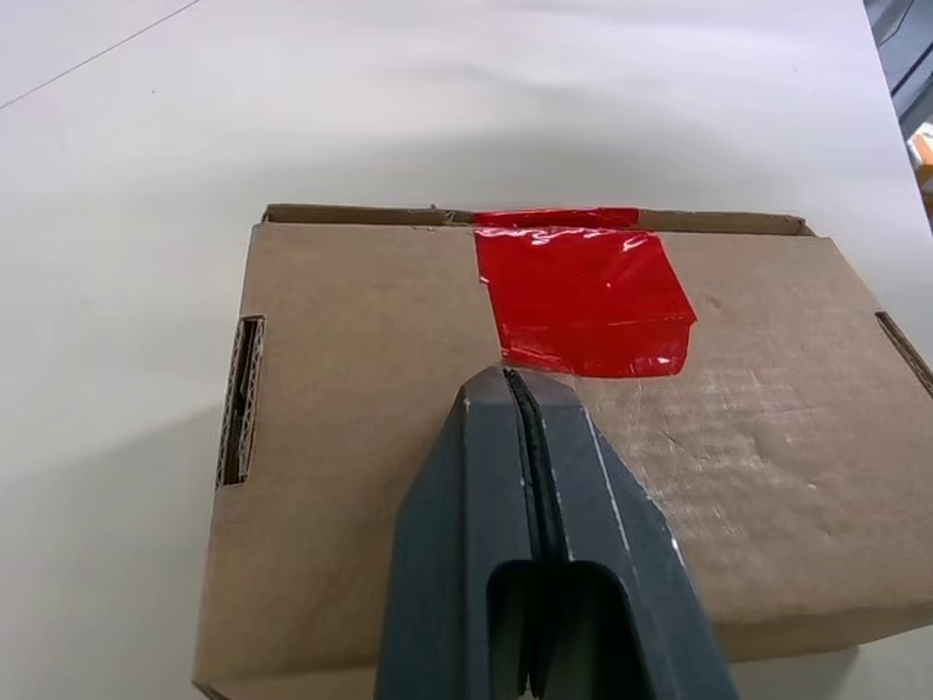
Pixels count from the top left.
Q1. To set a sponge in the same half of the image as the box at pixel <782, 452>, should the robot put it in the left or right half?
A1. right

Q2. If you covered the half of the photo that doesn't show the box at pixel <782, 452>, which half would stay visible, right or left?
A2. right

